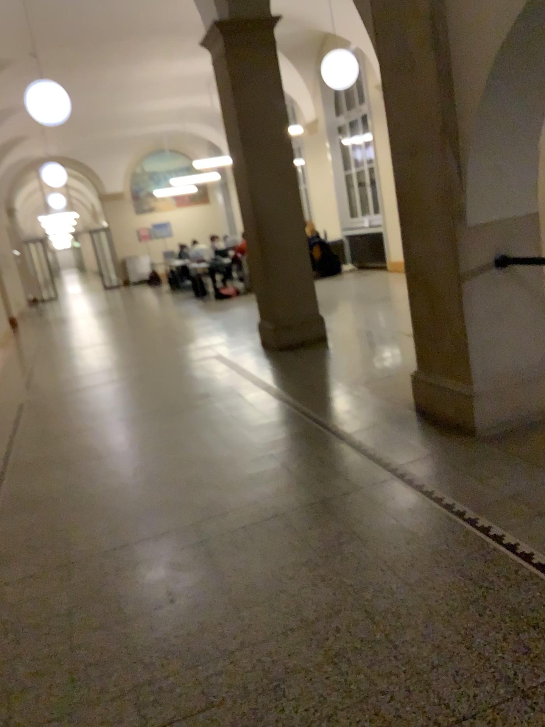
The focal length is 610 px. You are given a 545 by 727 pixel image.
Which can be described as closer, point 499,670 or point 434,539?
point 499,670

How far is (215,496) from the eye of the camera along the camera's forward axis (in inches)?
128

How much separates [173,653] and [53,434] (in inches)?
121

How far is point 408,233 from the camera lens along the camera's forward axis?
356 centimetres

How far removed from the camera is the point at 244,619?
2.19 meters

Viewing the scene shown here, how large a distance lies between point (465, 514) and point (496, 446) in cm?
78

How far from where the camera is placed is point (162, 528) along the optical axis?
3.00 metres

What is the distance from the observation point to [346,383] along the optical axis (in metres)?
4.79

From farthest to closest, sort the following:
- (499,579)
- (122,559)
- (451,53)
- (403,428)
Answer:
(403,428) > (451,53) > (122,559) > (499,579)

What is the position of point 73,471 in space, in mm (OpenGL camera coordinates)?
(-1294, -760, -3990)

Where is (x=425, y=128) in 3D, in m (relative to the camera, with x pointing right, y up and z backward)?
(0.82, 1.21, -3.23)

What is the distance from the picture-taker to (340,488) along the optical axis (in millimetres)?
3086

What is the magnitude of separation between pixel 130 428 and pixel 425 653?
10.5 ft

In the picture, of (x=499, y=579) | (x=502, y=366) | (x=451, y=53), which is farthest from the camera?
(x=502, y=366)

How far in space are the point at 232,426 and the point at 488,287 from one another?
1975mm

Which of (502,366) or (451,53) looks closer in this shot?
(451,53)

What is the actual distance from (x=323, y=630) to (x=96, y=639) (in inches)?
33.2

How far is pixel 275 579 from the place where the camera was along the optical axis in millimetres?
2400

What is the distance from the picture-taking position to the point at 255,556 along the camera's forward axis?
259 centimetres

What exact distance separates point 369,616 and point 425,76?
259cm

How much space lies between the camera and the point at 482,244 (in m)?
3.28

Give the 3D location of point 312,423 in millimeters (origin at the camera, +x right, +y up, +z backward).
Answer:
(277, -456, -4102)

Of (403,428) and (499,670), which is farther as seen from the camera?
(403,428)
